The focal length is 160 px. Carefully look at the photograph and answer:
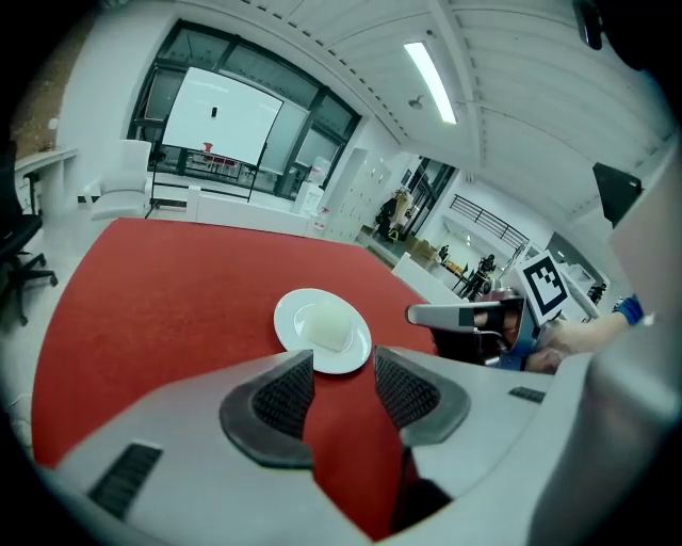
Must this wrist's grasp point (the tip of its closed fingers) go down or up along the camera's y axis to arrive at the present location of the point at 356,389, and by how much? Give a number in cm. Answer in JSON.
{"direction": "down", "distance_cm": 8.4}

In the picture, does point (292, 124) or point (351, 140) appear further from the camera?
point (351, 140)

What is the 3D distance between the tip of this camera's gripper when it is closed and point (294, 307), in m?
0.135

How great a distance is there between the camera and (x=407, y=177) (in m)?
3.960

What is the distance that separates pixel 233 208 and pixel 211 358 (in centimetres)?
33.3

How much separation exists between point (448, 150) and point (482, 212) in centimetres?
416.4

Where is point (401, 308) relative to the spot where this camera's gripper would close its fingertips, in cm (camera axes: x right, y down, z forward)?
(15.4, 3.8, 28.2)

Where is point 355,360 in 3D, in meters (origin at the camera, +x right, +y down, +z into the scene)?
(0.023, 0.115, 0.196)

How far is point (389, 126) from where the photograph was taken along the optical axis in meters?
2.574

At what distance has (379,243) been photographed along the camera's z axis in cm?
372.5

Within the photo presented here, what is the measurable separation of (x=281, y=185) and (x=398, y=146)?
281.3cm

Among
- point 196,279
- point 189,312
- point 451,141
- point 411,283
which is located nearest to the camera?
point 189,312

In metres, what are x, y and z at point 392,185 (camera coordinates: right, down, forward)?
(1.434, -2.298, 3.808)

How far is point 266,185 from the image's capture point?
2.579m

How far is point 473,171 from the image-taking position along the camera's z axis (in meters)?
2.228

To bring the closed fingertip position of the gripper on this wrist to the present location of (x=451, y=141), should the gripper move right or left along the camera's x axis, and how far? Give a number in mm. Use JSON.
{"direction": "right", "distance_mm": 2061}

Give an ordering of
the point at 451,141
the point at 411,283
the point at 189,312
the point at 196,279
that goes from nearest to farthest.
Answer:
the point at 189,312 < the point at 196,279 < the point at 411,283 < the point at 451,141

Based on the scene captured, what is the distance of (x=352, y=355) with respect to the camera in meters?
0.202

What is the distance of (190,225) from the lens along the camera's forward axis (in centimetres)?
26.3

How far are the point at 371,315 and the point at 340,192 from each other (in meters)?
2.995

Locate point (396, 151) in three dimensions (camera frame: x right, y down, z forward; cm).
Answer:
(140.6, -287.5, 319.8)

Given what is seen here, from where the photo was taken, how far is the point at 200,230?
270 millimetres

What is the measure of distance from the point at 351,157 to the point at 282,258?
318.9cm

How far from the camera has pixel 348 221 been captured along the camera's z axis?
3.207m

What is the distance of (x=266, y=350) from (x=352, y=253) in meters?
0.465

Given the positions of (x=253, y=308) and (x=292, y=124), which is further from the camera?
(x=292, y=124)

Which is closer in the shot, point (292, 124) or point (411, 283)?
point (411, 283)
